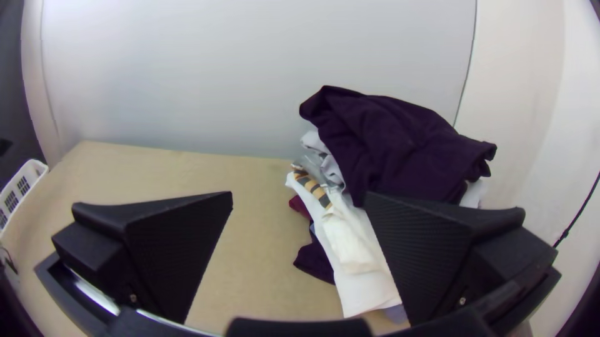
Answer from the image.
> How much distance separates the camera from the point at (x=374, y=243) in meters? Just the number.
0.221
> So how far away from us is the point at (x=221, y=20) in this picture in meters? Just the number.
0.451
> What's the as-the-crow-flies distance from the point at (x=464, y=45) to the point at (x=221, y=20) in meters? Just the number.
0.711
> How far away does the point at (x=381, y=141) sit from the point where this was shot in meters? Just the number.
0.233
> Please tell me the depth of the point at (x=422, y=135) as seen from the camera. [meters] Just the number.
0.251
